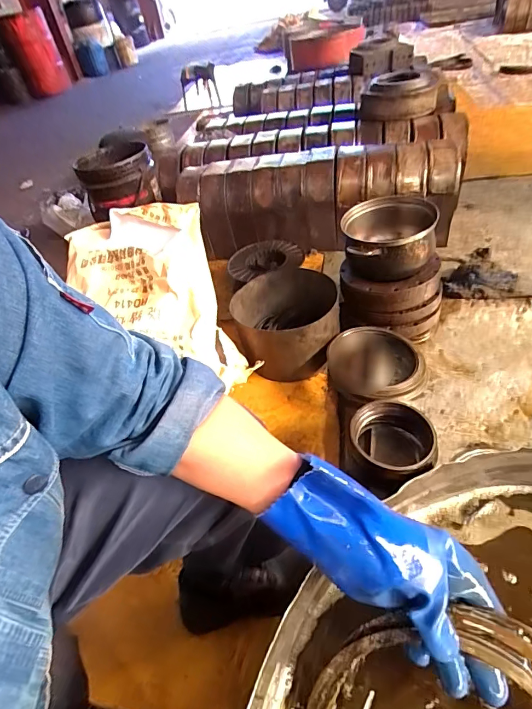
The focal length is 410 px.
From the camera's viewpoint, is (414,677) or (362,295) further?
(362,295)

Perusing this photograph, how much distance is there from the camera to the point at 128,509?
40.8 cm

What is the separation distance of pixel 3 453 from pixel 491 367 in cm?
96.0

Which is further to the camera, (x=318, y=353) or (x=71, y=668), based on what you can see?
(x=318, y=353)

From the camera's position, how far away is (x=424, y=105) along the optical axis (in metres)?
1.45

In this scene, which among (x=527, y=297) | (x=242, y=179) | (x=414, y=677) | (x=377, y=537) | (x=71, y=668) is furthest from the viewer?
(x=242, y=179)

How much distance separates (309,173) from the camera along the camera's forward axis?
1.29 meters

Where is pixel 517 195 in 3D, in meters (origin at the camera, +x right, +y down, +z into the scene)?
(0.943, -0.596, 1.550)

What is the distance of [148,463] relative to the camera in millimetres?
359

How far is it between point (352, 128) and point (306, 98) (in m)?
0.99

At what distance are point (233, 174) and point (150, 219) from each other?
1.615 ft

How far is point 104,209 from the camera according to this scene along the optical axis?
1.60m

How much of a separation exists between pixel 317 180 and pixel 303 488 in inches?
46.32

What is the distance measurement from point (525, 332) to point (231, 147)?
1263 millimetres

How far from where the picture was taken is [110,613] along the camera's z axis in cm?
71.0

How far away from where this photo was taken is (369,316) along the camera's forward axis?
3.283ft

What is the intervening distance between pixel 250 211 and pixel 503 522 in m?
1.15

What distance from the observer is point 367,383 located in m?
0.89

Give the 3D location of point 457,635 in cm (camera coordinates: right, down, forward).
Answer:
(15.3, 22.6, 33.2)

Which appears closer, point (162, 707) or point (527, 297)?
point (162, 707)

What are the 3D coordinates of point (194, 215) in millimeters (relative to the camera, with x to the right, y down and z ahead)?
(-172, -332, 990)

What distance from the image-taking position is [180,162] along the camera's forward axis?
1647 millimetres

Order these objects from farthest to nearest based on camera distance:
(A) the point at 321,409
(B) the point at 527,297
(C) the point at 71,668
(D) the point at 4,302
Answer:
(B) the point at 527,297 > (A) the point at 321,409 > (C) the point at 71,668 > (D) the point at 4,302
